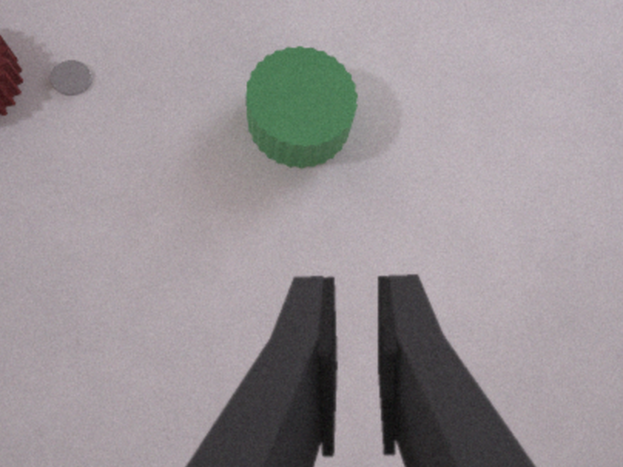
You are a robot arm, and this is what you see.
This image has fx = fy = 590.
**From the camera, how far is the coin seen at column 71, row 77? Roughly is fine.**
30 centimeters

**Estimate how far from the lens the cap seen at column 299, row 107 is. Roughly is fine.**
28 centimeters

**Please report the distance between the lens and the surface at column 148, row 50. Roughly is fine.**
31 centimeters

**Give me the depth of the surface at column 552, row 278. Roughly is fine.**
29 centimeters

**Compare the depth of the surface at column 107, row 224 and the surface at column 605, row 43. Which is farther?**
the surface at column 605, row 43

